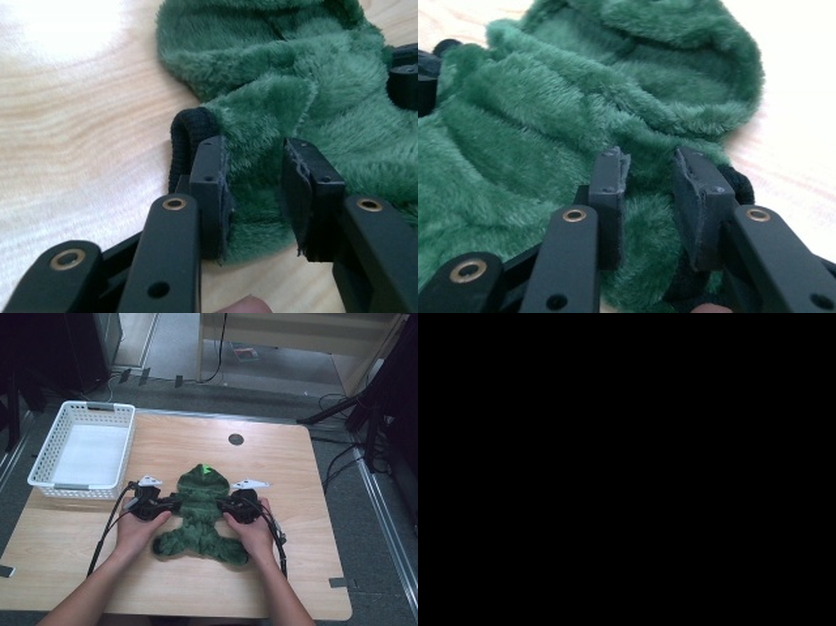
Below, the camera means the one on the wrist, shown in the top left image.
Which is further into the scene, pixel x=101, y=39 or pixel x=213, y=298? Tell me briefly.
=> Pixel x=101, y=39 is further away.
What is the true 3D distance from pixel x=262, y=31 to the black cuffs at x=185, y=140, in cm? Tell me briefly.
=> Estimated: 8.5 cm.
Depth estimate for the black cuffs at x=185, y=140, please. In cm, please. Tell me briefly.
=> About 9.9 cm from the camera.
